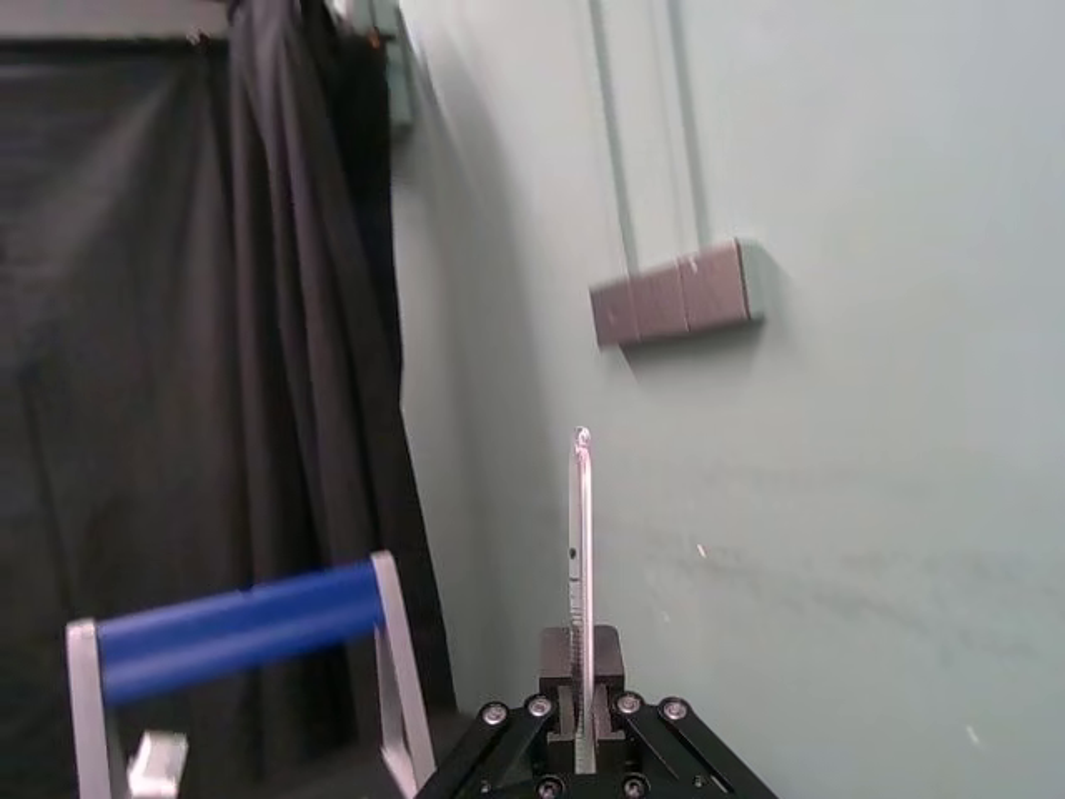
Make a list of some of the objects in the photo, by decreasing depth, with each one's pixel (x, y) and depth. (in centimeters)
1. black curtain: [200, 347], 120.4 cm
2. brown electrical socket box: [706, 290], 76.2 cm
3. blue chair: [113, 663], 58.7 cm

